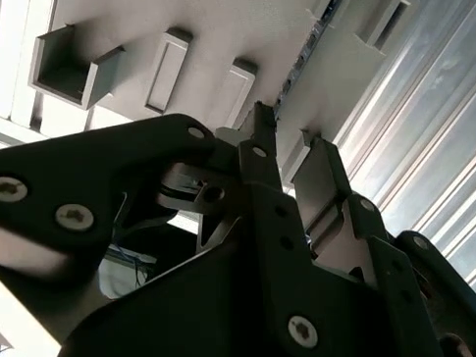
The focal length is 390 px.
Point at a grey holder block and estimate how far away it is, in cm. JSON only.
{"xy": [59, 75], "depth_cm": 25.5}
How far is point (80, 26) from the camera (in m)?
0.257
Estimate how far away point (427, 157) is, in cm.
29.9
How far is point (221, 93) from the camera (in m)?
0.266
